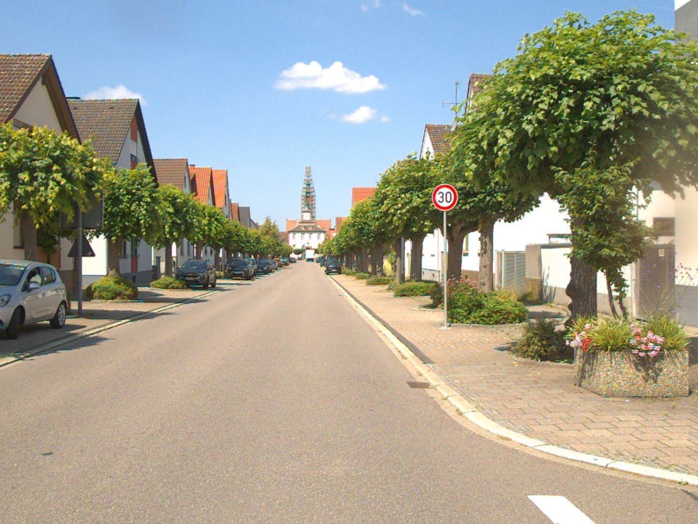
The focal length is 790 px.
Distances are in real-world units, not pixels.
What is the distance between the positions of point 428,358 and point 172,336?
21.9 ft

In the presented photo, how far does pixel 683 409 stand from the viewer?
27.8 feet

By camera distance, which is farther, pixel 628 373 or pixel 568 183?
pixel 568 183

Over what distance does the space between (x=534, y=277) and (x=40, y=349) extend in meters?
17.0

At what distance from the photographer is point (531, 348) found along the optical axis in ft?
40.4

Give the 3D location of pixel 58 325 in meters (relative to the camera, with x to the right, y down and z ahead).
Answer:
(-6.61, 1.37, 17.84)

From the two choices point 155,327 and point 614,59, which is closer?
point 614,59

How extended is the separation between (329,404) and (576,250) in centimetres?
352

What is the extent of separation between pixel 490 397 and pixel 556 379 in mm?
1501

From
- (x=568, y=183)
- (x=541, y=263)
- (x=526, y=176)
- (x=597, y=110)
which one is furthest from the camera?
(x=541, y=263)

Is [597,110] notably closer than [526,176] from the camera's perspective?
Yes

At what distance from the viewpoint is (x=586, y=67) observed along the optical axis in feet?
34.2

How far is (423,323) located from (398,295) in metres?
11.6

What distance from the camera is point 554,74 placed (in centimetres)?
1009

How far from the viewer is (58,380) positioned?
37.1 ft

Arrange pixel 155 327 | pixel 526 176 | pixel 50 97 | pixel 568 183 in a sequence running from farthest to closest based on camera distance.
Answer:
pixel 50 97
pixel 155 327
pixel 526 176
pixel 568 183

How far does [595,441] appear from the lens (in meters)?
7.18

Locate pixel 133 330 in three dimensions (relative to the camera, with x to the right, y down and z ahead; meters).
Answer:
(-5.42, 1.64, 19.76)

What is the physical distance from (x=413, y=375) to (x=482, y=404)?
2667mm

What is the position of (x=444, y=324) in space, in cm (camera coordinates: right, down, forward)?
(248, 153, 2048)

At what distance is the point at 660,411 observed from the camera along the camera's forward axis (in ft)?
27.5

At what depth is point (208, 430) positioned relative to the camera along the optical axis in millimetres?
7380

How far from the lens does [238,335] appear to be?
56.8ft
